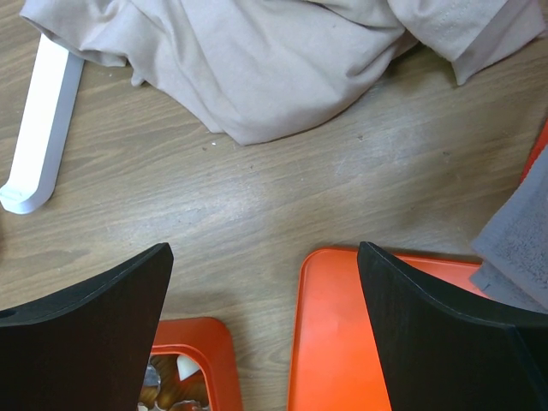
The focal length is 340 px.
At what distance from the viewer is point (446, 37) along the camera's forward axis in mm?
196

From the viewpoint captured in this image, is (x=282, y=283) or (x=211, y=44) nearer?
(x=211, y=44)

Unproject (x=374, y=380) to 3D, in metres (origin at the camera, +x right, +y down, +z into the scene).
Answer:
(0.080, 0.142, 0.273)

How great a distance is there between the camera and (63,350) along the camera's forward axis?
7.4 centimetres

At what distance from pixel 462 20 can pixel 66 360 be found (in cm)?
24.0

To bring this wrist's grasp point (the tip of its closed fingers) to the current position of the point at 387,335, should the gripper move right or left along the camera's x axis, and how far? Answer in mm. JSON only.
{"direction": "right", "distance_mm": 43}

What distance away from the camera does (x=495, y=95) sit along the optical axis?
0.251 meters

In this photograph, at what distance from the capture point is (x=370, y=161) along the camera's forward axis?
267 mm

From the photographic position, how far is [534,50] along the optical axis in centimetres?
24.6

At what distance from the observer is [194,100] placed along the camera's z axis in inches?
10.84

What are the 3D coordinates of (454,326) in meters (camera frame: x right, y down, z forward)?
(0.037, 0.025, 0.069)

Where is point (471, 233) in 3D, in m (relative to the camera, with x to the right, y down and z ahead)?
(0.151, 0.020, 0.258)

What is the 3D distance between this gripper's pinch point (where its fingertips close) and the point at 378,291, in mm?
52

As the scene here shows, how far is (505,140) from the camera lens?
252 mm

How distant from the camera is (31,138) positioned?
286 mm

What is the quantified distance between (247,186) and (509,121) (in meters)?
0.207

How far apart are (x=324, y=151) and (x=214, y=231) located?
11.4 centimetres

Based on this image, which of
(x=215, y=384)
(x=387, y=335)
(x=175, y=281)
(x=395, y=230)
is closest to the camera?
(x=387, y=335)

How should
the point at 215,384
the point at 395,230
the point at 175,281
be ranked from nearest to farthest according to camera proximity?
1. the point at 215,384
2. the point at 395,230
3. the point at 175,281

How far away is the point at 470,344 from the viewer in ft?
0.208

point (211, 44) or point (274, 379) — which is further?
point (274, 379)

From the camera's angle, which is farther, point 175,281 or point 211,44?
point 175,281

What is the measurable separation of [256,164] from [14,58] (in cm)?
24.9

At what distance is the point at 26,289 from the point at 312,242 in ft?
0.901

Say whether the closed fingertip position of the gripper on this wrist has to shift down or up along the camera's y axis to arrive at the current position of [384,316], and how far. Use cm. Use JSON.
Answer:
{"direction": "down", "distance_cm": 1.8}

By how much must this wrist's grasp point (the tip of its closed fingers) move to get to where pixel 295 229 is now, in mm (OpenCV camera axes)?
(22, -1, 128)

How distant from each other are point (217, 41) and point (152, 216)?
0.153 metres
